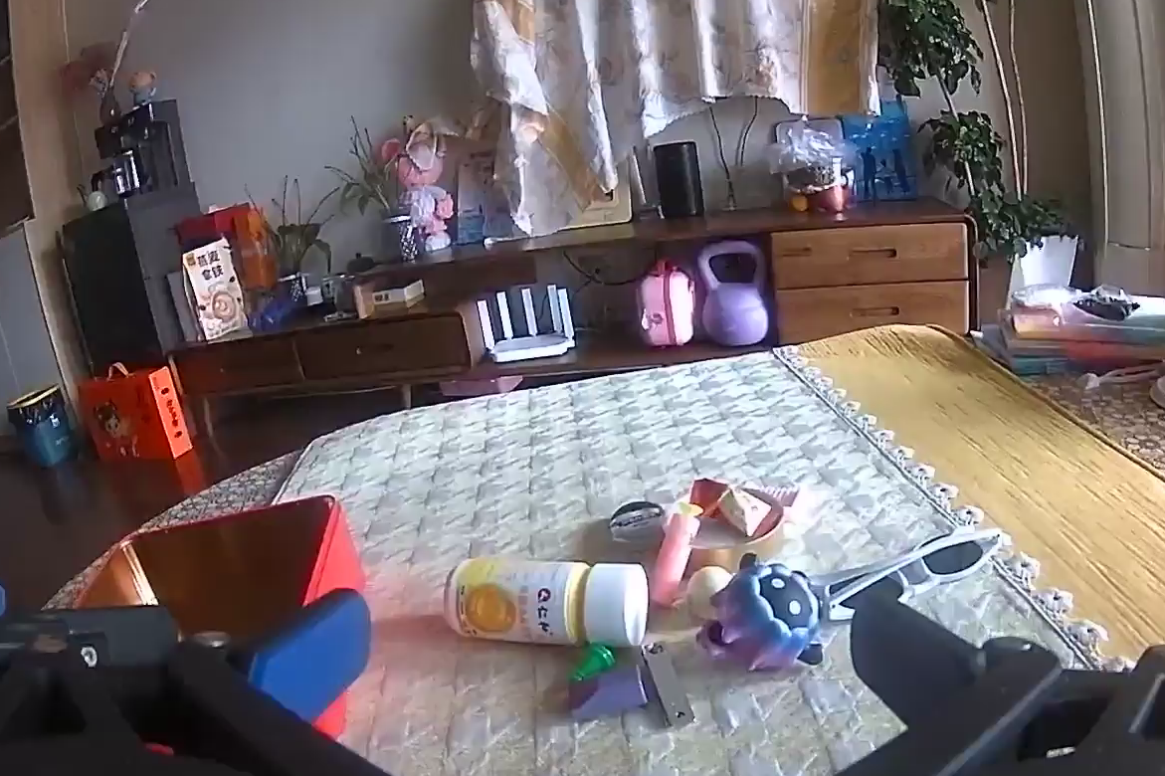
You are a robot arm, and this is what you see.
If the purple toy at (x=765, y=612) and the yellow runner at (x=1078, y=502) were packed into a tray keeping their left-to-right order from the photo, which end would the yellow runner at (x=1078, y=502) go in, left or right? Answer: right
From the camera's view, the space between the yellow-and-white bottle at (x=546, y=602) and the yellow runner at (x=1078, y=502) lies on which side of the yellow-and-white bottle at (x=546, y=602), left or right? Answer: right
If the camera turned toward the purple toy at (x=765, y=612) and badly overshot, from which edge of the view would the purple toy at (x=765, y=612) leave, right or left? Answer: left
